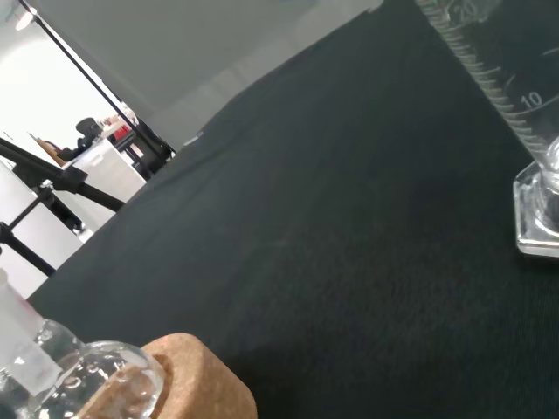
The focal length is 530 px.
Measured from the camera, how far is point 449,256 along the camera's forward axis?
18.8cm

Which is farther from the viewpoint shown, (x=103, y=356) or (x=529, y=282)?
(x=103, y=356)

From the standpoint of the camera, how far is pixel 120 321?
1.195ft

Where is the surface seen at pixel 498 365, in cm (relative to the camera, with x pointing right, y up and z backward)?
(5.6, -4.0, -13.9)

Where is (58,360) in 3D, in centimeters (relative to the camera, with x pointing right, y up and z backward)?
(-6.9, -4.7, -16.7)

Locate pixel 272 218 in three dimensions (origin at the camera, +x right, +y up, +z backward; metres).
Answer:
(-0.006, -0.005, -0.334)

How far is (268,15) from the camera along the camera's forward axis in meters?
1.589

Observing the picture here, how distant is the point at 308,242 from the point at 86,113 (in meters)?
5.562

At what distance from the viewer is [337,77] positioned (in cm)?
54.3

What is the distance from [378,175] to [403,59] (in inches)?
7.45

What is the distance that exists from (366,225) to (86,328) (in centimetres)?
25.6

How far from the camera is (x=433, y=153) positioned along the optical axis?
262 mm

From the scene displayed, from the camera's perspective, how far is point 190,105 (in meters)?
2.097

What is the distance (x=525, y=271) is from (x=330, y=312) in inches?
2.96

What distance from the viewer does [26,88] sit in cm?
511.3

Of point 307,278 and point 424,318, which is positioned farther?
point 307,278

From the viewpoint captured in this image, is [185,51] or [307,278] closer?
[307,278]

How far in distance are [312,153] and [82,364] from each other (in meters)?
0.253

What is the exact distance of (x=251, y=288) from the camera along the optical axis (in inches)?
10.72

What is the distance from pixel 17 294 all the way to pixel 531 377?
14.7 cm

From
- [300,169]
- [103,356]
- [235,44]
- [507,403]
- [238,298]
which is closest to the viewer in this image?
[507,403]

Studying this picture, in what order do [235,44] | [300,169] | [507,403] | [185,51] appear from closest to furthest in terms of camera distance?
[507,403]
[300,169]
[235,44]
[185,51]

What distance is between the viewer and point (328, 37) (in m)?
0.806
